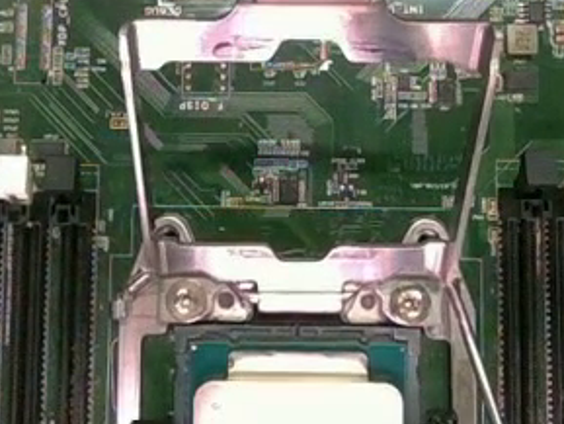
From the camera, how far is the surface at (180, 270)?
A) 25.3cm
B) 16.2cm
B
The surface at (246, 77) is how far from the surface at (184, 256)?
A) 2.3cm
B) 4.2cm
B
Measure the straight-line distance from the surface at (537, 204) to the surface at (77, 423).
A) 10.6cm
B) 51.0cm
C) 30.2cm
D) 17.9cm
A
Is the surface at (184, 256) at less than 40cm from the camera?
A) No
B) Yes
B
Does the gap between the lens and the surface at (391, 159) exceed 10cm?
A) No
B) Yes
B
